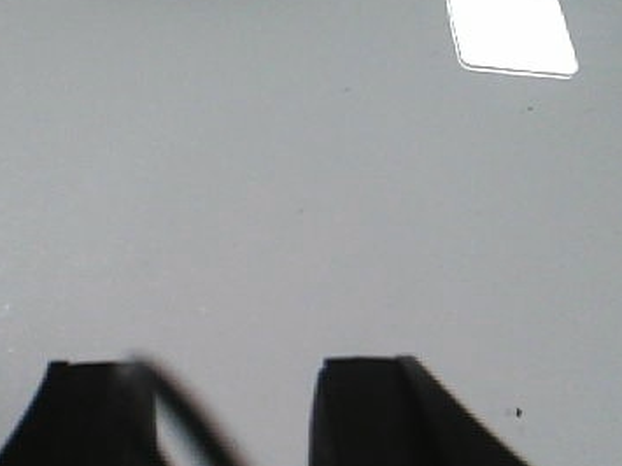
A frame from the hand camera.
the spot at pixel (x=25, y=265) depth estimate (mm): 355
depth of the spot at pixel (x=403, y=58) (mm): 472
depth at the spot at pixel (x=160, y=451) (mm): 306
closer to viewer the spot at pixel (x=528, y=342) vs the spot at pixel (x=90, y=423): spot at pixel (x=90, y=423)
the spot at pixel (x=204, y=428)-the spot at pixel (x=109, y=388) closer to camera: spot at pixel (x=109, y=388)
